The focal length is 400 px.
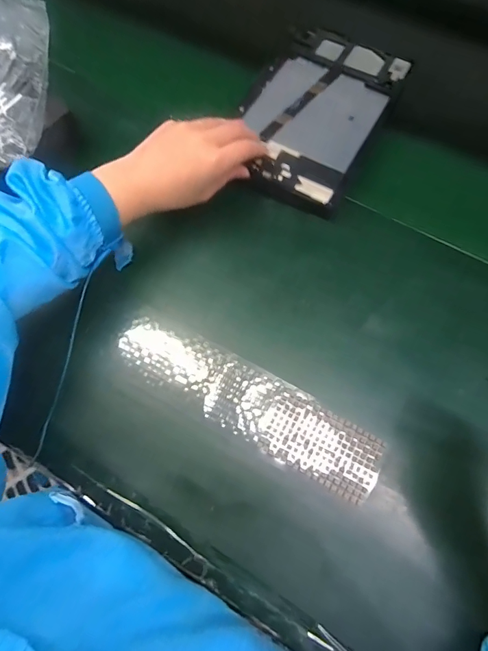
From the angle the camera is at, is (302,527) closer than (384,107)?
Yes

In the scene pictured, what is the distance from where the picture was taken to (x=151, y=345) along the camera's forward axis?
382 millimetres

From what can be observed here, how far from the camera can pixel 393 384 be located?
0.375 meters

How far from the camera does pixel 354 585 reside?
12.50 inches

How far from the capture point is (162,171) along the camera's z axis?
0.352m

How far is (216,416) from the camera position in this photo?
1.175 ft

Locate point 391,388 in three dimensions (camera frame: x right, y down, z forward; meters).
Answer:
(0.139, 0.059, 0.375)

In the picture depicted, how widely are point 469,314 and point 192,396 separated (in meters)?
0.296

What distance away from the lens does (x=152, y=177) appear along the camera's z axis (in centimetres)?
35.0

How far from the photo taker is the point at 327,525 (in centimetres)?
32.7

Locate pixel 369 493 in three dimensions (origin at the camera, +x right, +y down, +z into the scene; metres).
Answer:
(0.106, 0.142, 0.335)

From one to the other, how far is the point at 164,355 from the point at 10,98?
312 millimetres

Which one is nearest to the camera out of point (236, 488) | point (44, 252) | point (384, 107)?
point (44, 252)

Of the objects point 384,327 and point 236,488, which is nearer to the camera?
point 236,488

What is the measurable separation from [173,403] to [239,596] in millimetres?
165

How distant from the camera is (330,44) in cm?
49.0

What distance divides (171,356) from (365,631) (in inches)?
10.85

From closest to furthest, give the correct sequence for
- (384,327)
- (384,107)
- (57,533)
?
(57,533) < (384,327) < (384,107)

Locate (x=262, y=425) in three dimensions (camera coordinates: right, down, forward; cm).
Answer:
(1.6, 9.0, 35.6)

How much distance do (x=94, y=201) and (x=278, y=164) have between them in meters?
0.193

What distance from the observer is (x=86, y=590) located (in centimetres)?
21.3

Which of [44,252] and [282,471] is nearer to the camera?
[44,252]

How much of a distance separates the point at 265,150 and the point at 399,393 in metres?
0.281
